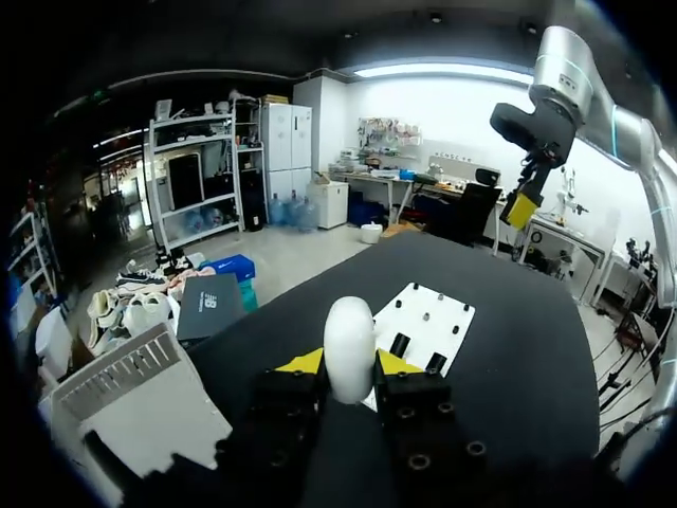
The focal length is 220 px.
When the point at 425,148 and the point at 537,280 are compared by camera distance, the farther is the point at 425,148.
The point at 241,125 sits two hundred fifty-one centimetres from the camera.
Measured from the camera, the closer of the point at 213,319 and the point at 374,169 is the point at 213,319.
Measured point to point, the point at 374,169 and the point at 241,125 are two hundred fifteen centimetres apart.
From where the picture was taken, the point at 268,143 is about two hundred sixty-four centimetres away.
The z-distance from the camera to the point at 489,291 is forty-eight centimetres.
